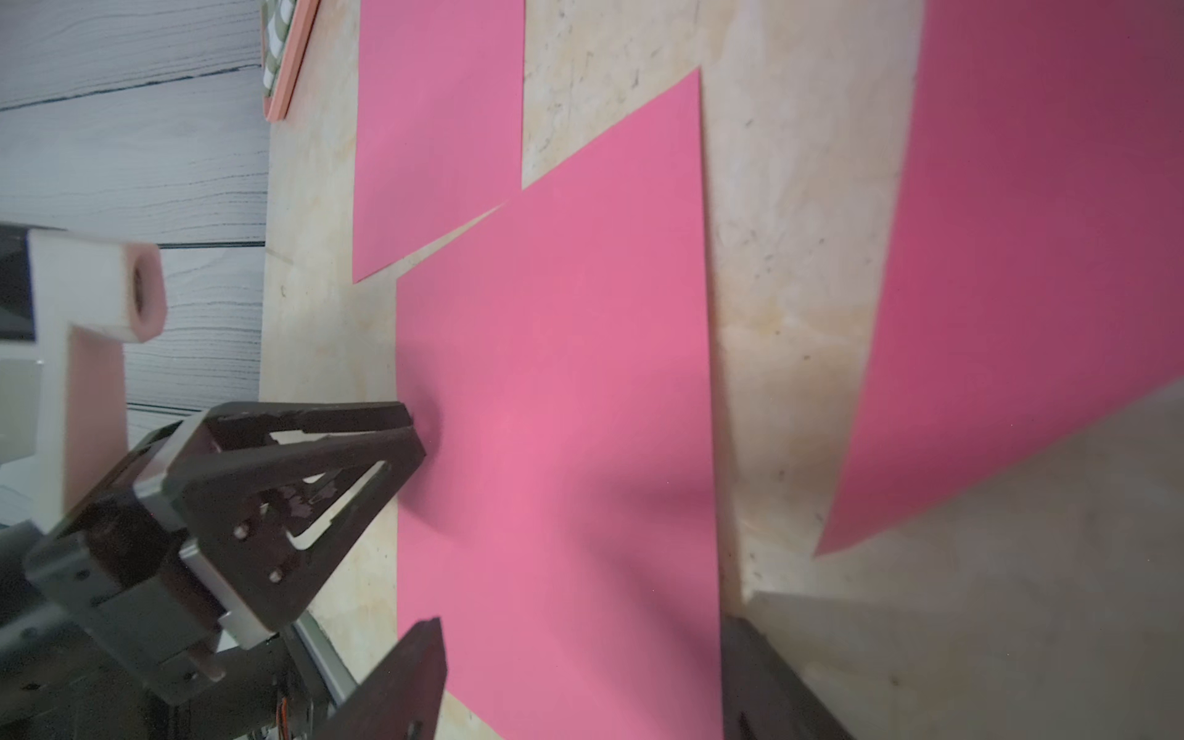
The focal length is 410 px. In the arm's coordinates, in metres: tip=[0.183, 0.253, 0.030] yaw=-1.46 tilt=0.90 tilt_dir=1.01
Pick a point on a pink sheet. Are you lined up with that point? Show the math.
Pink sheet: pixel (438, 165)
Going straight down, the gripper lands at: (644, 598)
Offset right in the picture ≈ -0.117 m
Offset up in the picture ≈ 0.156 m
Picture right, in the arm's axes = (cos(yaw), sin(yaw)) = (cos(-1.46), sin(-1.46)) = (0.111, -0.994)
Picture up, in the arm's axes = (-sin(yaw), cos(yaw)) = (0.994, 0.111)
Move = offset right · picture right + offset up · picture up = -0.117 · (0.111, -0.994) + 0.156 · (0.994, 0.111) = (0.142, 0.134) m
Target = tip + move = (0.183, 0.253) + (0.142, 0.134) = (0.325, 0.387) m
Length of the move = √(0.142² + 0.134²) = 0.195 m
Lined up (within 0.02 m)? 0.195 ≥ 0.02, so no
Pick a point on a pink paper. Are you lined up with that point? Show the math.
Pink paper: pixel (557, 504)
Going straight down, the gripper lands at: (644, 598)
Offset right in the picture ≈ -0.034 m
Offset up in the picture ≈ 0.019 m
Picture right, in the arm's axes = (cos(yaw), sin(yaw)) = (cos(-1.46), sin(-1.46)) = (0.111, -0.994)
Picture up, in the arm's axes = (-sin(yaw), cos(yaw)) = (0.994, 0.111)
Move = offset right · picture right + offset up · picture up = -0.034 · (0.111, -0.994) + 0.019 · (0.994, 0.111) = (0.015, 0.036) m
Target = tip + move = (0.183, 0.253) + (0.015, 0.036) = (0.198, 0.289) m
Length of the move = √(0.015² + 0.036²) = 0.039 m
Lined up (within 0.02 m)? 0.039 ≥ 0.02, so no
